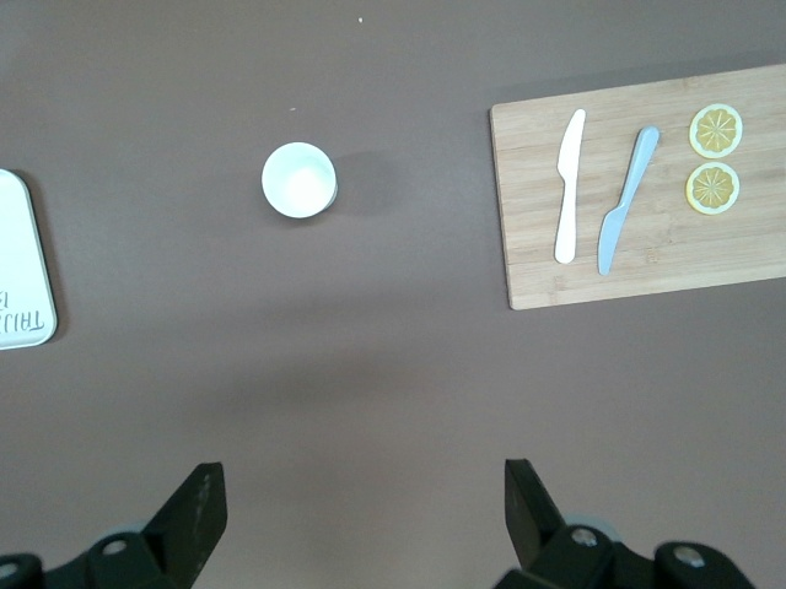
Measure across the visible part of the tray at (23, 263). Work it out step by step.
Actual size ≈ 19.7 cm
Edge pixels: (28, 189), (28, 346)
Size in the image = 346 - 189 = 157 px
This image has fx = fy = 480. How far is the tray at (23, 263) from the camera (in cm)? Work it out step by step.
Distance = focal length · actual size / size in the image = 480 · 19.7 / 157 = 60.2 cm
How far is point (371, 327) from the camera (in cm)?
58.8
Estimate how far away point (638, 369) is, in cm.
58.3
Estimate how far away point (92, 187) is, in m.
0.58
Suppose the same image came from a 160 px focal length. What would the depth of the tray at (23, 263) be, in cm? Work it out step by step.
Distance = focal length · actual size / size in the image = 160 · 19.7 / 157 = 20.1 cm
